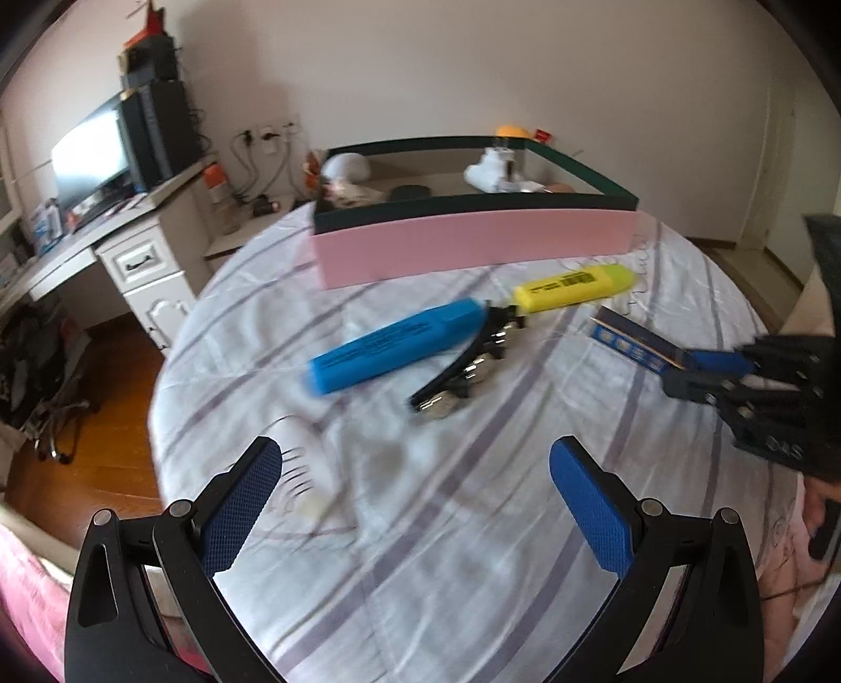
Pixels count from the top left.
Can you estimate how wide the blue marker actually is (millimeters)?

25 mm

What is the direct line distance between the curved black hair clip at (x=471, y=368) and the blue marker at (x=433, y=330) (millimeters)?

30 mm

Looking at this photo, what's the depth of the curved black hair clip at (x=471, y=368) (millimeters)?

162 mm

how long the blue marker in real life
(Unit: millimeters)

105 mm

